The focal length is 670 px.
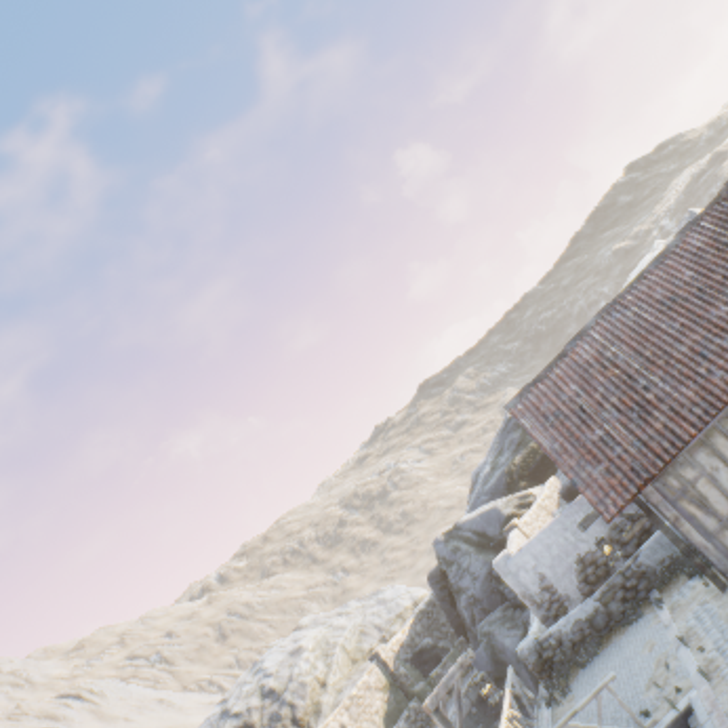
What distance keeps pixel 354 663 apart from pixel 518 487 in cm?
1231

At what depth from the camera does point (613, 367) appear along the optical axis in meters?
16.2

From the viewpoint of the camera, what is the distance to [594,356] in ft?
54.7

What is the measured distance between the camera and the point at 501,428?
3822cm

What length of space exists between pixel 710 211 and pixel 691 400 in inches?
217

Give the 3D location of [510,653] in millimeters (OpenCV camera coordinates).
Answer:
(5603, 10528, 27710)

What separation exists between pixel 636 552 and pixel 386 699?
14.9 m

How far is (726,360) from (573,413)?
361 cm

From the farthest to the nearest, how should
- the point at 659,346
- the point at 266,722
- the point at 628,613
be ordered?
the point at 266,722 → the point at 628,613 → the point at 659,346

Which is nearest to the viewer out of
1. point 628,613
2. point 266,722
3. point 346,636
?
point 628,613

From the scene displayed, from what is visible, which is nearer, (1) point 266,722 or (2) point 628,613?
(2) point 628,613

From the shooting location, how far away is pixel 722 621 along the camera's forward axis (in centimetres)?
1473

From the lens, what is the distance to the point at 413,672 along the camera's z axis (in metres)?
32.0

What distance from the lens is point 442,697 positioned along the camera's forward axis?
1483cm

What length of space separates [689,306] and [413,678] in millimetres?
22484

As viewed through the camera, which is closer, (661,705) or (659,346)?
(661,705)

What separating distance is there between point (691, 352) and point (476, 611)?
1862 cm

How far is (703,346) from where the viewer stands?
14.7 m

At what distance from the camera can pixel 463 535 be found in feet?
107

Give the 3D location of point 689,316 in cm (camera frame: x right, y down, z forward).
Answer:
(748, -121, 1533)

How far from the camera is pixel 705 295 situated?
605 inches

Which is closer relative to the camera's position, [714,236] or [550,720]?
[714,236]

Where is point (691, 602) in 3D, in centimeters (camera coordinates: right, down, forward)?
(770, 536, 1685)
